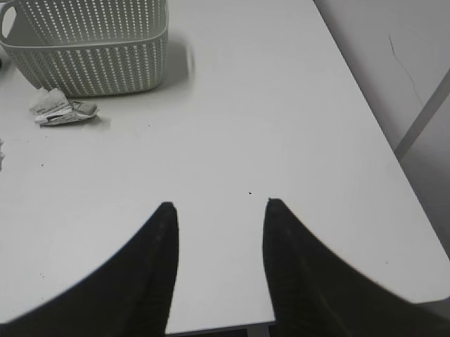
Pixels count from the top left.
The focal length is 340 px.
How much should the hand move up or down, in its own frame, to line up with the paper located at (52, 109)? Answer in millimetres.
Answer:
55 down
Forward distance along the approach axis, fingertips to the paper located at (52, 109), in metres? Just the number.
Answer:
0.328
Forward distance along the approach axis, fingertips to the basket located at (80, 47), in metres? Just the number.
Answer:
0.321
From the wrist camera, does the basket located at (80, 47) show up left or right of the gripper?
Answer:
left
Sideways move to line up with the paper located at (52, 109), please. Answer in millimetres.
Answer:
209 to the left
